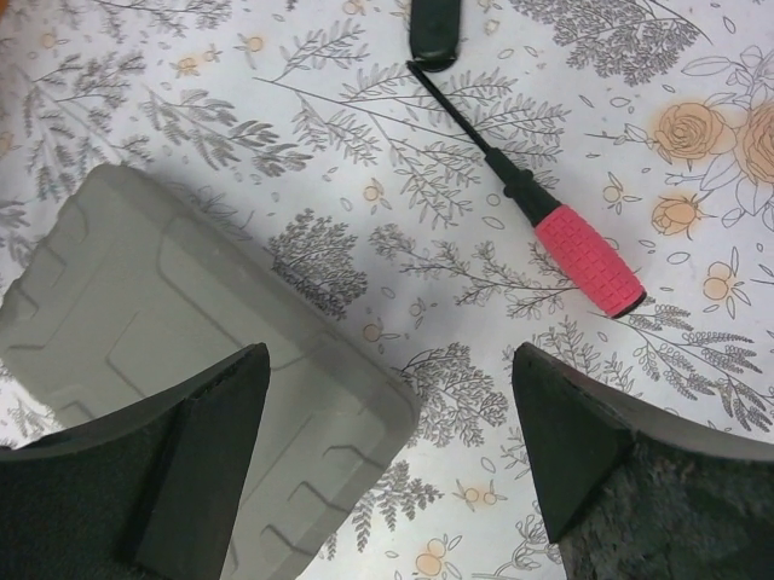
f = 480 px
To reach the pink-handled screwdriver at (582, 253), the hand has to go right.
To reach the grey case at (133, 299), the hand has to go left.
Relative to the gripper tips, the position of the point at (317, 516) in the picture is lower.
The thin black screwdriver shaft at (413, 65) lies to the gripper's right.
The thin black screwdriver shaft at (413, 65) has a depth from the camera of 238mm.
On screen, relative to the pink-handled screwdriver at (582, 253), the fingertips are lower.
